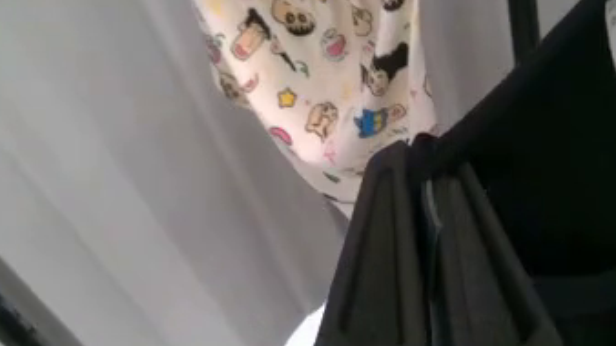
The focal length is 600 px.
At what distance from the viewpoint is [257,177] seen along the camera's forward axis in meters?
1.08

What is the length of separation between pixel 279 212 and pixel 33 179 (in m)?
0.42

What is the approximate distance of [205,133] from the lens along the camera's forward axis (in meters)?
1.00

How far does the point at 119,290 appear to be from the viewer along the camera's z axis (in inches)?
41.43

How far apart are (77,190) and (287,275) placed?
1.418 ft

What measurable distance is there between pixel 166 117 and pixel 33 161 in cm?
20.1

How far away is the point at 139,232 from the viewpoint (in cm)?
101.8

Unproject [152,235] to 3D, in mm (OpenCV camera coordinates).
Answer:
(-261, 109, 1028)

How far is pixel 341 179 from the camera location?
66.8cm

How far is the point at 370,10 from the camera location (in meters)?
0.52

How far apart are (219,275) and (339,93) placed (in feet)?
1.97

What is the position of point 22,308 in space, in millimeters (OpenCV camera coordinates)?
(-453, 219, 980)

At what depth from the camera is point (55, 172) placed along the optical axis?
0.92m

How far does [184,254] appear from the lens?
3.493ft

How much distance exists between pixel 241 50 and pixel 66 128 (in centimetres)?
38.8

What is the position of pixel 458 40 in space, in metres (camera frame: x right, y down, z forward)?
(0.294, -0.255, 1.121)

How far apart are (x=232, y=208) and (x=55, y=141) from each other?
12.26 inches

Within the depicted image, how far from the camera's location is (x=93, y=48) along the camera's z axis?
86.7 cm
